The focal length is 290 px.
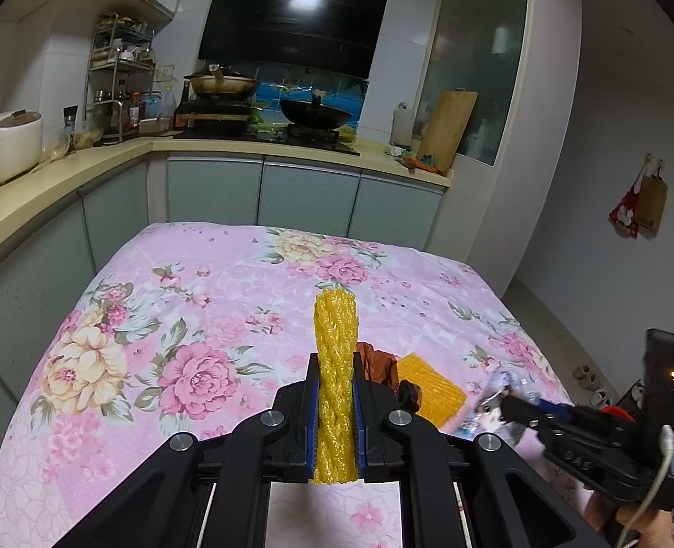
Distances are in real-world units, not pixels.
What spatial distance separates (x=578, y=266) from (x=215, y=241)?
2.329m

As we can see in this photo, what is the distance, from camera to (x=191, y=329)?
270 mm

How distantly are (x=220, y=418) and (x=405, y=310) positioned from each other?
0.885ft

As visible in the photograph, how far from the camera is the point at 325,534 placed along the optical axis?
5.39 inches

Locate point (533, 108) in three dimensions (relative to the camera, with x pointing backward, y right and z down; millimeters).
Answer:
(-726, 690, -593)

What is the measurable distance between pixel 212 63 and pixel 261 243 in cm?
131.1

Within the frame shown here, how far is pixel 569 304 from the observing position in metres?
1.684

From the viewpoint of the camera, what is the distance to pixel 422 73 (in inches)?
51.83

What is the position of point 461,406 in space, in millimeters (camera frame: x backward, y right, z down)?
(-233, 117, 121)

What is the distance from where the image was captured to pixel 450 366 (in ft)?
1.013

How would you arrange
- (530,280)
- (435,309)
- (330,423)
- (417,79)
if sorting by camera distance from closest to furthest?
1. (330,423)
2. (435,309)
3. (417,79)
4. (530,280)

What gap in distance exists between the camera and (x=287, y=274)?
1.306ft

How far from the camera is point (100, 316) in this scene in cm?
24.3

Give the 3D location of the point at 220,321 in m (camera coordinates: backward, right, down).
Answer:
(-0.294, -0.126, 0.050)

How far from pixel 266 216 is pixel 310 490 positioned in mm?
1007

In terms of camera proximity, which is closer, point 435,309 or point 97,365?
point 97,365

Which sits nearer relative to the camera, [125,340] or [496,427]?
[496,427]

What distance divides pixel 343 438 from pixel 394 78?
1.719 m

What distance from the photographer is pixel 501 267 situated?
1.072 m

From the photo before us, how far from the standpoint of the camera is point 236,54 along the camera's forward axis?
41.08 inches

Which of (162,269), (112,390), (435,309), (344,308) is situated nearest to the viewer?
(344,308)

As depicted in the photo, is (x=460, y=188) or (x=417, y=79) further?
(x=417, y=79)

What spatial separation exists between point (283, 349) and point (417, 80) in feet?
5.485
